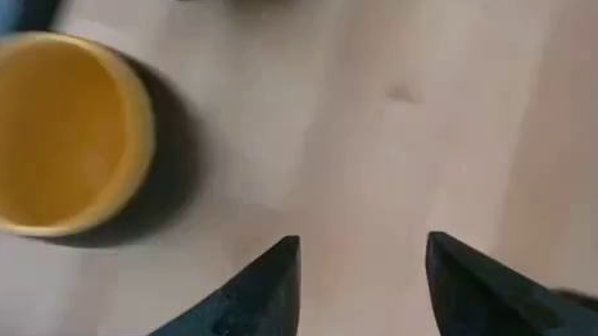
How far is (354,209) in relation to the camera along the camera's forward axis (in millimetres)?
276

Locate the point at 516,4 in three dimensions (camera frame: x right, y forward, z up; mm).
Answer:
(155, 291, 116)

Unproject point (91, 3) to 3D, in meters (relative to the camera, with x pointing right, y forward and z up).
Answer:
(-0.143, 0.300, 0.114)

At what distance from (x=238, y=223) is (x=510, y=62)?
0.22m

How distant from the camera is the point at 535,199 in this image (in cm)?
27.3

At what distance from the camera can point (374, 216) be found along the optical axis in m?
0.28

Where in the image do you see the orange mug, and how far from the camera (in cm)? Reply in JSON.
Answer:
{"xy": [41, 131], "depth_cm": 19.2}

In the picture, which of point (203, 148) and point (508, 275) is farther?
point (203, 148)

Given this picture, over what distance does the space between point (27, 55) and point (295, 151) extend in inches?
6.08

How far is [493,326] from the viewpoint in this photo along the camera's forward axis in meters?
0.07

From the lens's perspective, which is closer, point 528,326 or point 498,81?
point 528,326

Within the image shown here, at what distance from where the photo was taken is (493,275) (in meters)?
0.08

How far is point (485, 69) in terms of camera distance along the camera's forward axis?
286 mm

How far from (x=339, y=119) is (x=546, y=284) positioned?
17.8 cm

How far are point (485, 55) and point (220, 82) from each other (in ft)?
0.61

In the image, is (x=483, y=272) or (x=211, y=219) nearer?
(x=483, y=272)

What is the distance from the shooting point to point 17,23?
0.29 m

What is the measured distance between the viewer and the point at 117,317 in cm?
27.2
